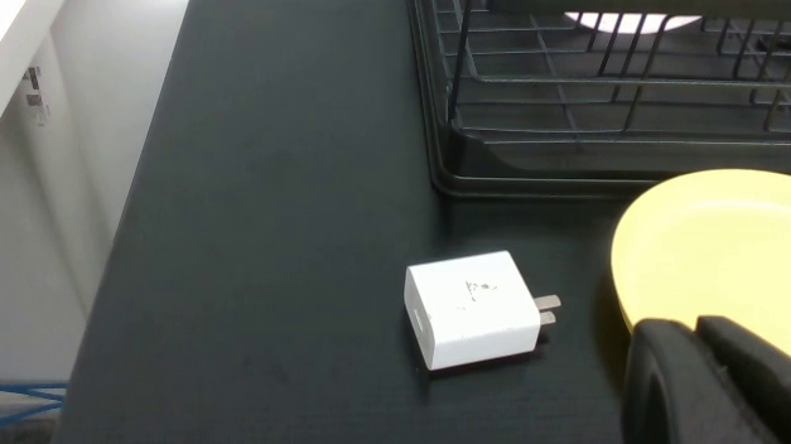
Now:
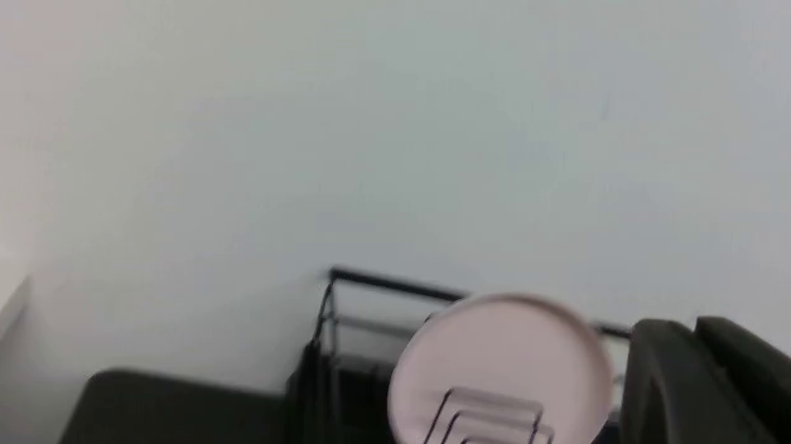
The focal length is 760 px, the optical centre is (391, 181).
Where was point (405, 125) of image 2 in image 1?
out of view
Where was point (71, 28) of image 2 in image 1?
out of view
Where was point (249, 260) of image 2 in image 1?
out of view
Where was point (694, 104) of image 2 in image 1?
out of view
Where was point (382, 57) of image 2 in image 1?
out of view
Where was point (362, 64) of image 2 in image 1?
out of view
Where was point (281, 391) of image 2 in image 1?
out of view
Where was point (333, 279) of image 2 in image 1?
out of view
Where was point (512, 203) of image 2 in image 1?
out of view
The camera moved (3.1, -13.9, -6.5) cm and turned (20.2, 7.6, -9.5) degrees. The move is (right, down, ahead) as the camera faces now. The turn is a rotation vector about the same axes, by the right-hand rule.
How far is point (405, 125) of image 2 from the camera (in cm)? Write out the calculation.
In image 1: out of view, so can't triangulate
Depth ~ 62.4 cm
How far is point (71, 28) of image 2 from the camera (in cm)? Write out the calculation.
In image 1: out of view, so can't triangulate
Depth ~ 58.3 cm
